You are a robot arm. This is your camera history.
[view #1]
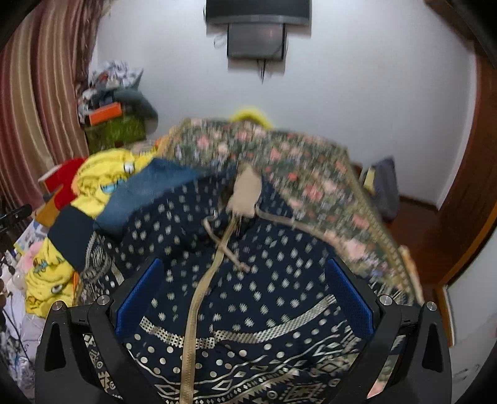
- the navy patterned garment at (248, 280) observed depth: 27 centimetres
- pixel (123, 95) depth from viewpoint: 113 centimetres
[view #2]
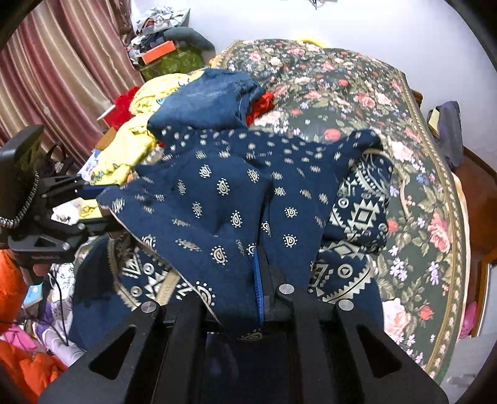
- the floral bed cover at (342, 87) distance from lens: 39 centimetres
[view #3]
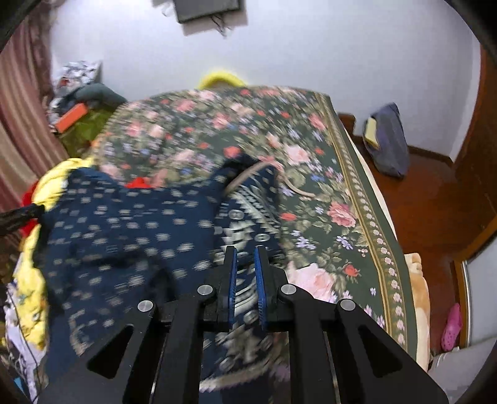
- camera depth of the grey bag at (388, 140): 90 centimetres
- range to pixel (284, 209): 30 centimetres
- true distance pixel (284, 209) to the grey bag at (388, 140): 113 centimetres
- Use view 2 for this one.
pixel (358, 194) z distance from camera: 19 centimetres
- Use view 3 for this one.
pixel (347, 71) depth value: 85 centimetres
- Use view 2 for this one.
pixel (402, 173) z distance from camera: 22 centimetres
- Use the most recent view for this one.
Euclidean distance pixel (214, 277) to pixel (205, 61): 136 centimetres
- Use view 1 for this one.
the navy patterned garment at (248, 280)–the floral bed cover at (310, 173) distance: 41 centimetres
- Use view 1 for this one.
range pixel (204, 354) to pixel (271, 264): 17 centimetres
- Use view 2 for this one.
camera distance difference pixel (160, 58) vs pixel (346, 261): 98 centimetres
